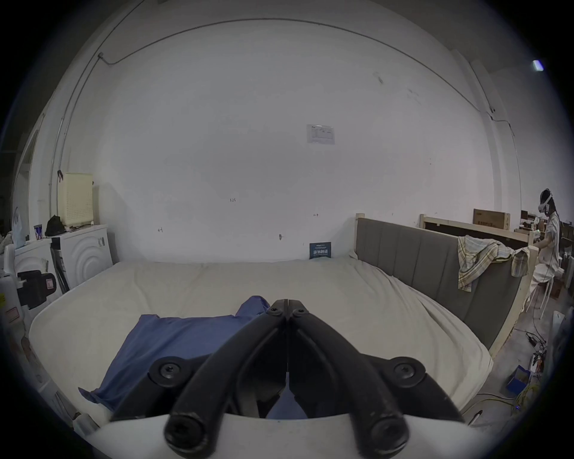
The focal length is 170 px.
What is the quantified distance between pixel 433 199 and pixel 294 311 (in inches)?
82.70

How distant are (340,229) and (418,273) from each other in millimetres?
765

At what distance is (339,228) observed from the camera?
130.6 cm

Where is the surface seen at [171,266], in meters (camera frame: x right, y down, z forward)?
(-0.849, 0.266, 1.043)

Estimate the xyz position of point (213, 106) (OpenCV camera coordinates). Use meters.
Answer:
(-0.579, -0.979, 1.033)

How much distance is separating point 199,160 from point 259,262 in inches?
35.00

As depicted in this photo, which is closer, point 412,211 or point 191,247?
point 191,247

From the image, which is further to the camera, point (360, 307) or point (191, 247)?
point (191, 247)

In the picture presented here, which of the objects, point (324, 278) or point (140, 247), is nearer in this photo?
point (324, 278)

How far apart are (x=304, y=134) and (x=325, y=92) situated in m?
0.478

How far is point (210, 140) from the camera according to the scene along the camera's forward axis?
3.555 ft

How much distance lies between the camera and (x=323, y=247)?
1.310m

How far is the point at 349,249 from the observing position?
52.75 inches

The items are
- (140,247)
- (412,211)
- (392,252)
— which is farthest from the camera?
(412,211)

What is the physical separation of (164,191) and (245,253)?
0.823 m

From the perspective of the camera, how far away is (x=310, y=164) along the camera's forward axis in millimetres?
1205

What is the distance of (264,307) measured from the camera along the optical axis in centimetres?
58.7

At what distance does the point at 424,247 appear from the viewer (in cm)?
56.4

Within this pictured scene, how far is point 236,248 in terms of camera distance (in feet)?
4.036

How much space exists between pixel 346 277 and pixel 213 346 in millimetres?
722

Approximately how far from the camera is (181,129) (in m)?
1.030

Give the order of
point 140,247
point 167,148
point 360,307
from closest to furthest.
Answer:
point 360,307
point 167,148
point 140,247

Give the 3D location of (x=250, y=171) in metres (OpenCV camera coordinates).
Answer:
(-0.264, -0.424, 1.162)
